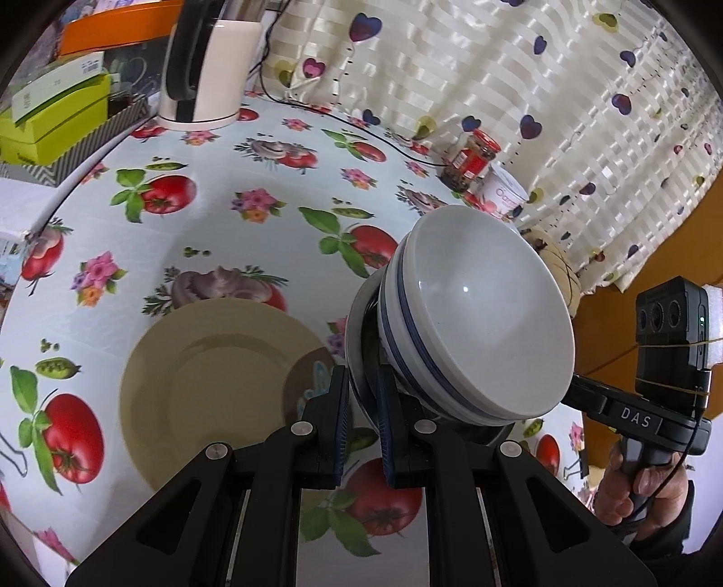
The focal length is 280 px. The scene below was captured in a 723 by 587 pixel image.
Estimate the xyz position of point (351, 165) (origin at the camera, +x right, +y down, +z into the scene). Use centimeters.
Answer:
(-1.2, -21.1, 39.1)

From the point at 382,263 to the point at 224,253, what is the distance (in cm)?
16.4

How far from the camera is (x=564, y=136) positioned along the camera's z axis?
1.345 ft

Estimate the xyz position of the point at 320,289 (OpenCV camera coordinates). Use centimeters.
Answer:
(-3.5, -1.3, 25.0)

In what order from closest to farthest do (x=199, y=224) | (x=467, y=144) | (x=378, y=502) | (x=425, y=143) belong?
(x=378, y=502) → (x=199, y=224) → (x=467, y=144) → (x=425, y=143)

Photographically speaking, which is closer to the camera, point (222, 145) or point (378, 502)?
point (378, 502)

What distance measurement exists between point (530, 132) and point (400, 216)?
479 millimetres

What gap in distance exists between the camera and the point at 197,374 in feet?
0.485

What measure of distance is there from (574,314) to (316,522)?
86.5 cm

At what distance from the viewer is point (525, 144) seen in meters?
0.515

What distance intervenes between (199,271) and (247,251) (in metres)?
0.049

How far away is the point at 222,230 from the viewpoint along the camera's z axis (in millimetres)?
237

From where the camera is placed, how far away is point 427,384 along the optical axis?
0.102 m

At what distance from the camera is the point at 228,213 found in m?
0.249

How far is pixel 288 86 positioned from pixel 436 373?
0.599 m

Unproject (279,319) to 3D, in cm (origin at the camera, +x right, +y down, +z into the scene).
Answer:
(-5.4, 1.0, 18.3)

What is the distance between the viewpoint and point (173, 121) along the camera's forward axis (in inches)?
10.60

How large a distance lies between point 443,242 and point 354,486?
6.94 inches

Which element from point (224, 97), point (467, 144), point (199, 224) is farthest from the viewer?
point (467, 144)

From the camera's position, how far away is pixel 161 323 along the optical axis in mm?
145

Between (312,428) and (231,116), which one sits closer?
(312,428)

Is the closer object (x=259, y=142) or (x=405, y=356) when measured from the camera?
(x=405, y=356)

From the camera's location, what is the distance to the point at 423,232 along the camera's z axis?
12.2 centimetres
